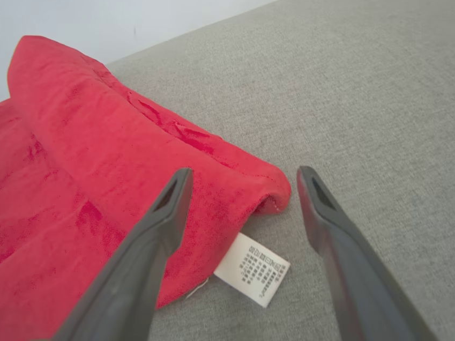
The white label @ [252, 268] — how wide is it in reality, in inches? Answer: 1.3 inches or so.
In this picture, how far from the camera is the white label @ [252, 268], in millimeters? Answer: That's 137 millimeters.
